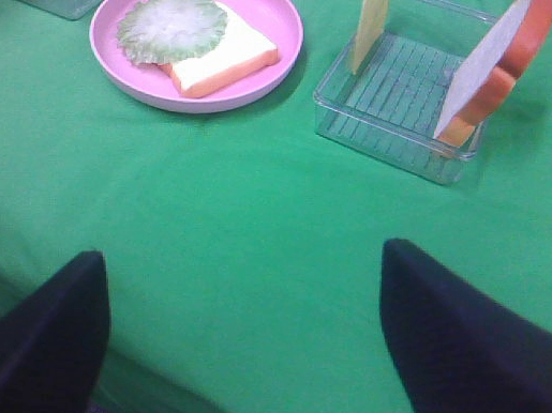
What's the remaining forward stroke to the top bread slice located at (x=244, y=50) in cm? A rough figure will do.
41
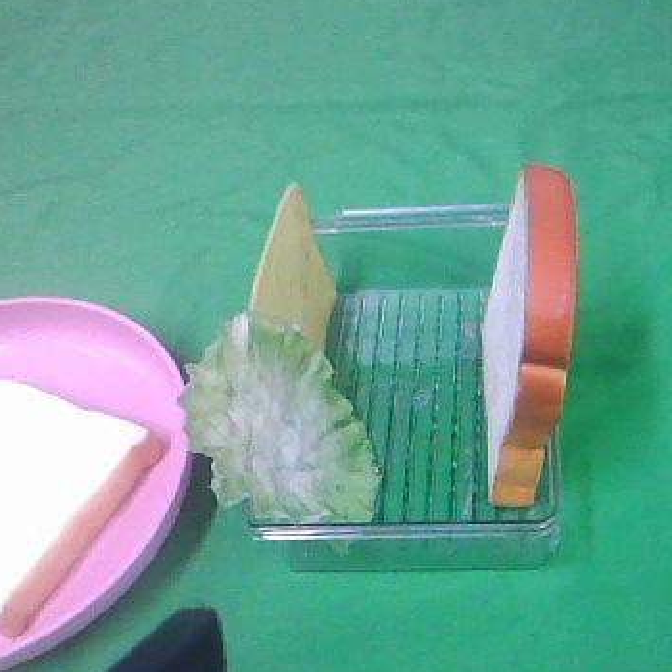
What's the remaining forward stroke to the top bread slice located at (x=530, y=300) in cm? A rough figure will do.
25
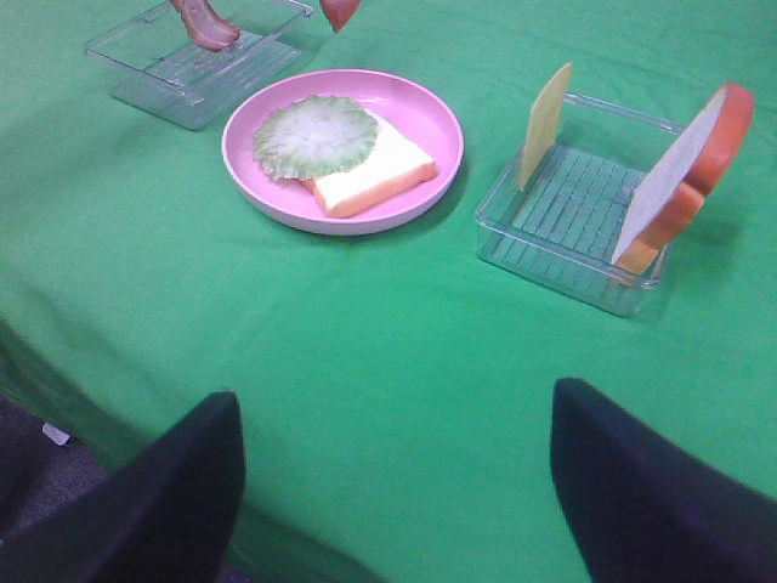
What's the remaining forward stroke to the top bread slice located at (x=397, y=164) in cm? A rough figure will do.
41
